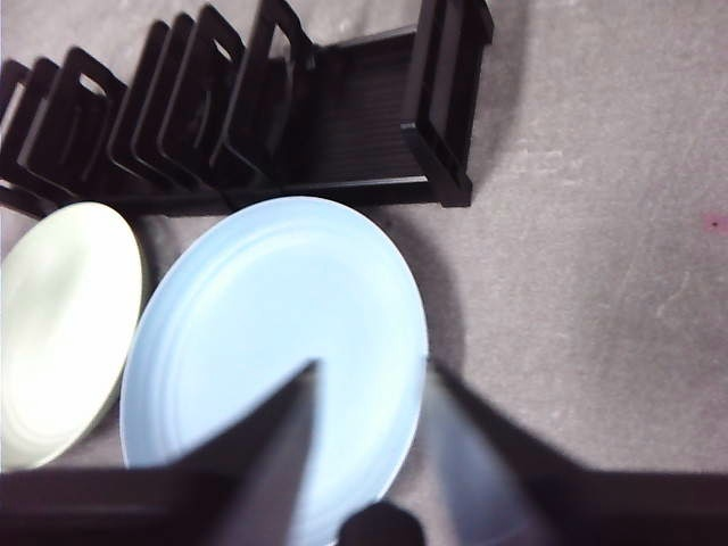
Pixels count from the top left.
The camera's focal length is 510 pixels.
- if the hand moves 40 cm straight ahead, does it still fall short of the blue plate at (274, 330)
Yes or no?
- No.
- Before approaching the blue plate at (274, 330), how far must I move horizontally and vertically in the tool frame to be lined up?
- Left 61 mm and down 77 mm.
